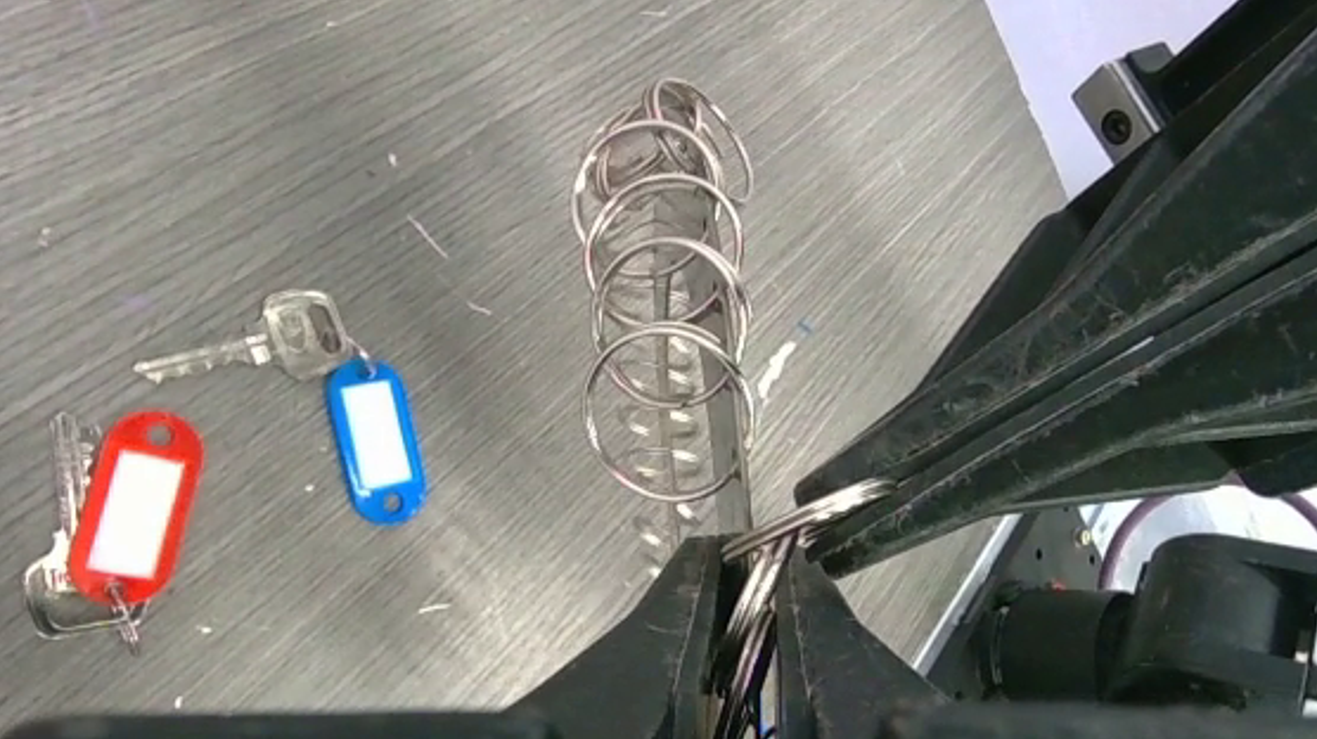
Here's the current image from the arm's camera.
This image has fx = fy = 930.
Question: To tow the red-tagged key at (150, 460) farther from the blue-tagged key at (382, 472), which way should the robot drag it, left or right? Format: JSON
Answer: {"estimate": "left"}

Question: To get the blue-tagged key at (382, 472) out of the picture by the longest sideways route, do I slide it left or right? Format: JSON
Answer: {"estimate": "right"}

